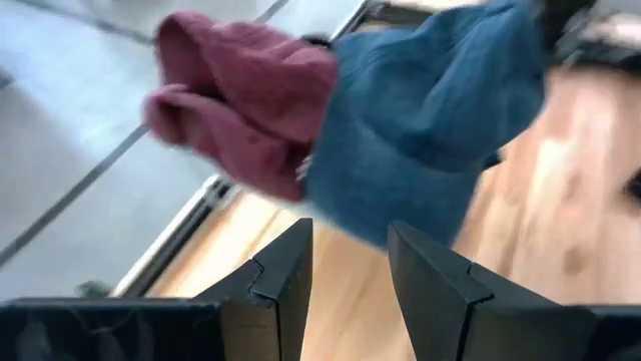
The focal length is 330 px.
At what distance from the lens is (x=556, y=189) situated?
463 millimetres

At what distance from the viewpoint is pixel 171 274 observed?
0.447 metres

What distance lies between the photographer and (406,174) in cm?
25.5

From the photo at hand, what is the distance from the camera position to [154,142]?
175.1 cm

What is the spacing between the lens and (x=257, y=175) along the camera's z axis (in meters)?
0.280

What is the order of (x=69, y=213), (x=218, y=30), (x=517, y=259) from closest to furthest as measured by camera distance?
(x=218, y=30)
(x=517, y=259)
(x=69, y=213)

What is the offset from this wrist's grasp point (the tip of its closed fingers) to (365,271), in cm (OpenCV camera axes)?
(4.5, 9.6, 31.5)

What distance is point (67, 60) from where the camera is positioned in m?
2.277

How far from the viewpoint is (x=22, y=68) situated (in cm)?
226.8

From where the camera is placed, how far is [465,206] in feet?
0.912

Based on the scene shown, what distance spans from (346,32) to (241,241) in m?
0.495

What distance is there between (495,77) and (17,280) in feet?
6.219

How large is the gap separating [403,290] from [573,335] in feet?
0.179

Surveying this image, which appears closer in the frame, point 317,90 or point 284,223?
point 317,90

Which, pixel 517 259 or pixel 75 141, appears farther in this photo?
pixel 75 141

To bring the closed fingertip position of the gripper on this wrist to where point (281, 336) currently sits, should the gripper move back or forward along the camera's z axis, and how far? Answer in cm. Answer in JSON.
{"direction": "back", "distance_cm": 4.9}

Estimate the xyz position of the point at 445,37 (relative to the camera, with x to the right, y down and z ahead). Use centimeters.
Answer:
(9.6, -11.4, 25.2)

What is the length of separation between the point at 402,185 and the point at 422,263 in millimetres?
183

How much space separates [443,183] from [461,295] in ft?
0.694

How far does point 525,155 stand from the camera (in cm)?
49.8

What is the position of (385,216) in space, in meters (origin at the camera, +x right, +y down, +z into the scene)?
(0.050, 0.026, 0.258)

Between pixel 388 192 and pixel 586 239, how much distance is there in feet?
1.116

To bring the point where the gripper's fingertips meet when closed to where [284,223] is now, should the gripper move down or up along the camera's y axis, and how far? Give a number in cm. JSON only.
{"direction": "down", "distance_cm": 3.9}

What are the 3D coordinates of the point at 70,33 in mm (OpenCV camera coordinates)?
(-1948, -1158, 2480)

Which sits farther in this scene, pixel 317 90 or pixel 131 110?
pixel 131 110

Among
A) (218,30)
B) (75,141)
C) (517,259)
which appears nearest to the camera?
(218,30)

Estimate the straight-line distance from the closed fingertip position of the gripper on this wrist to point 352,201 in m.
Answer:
0.153
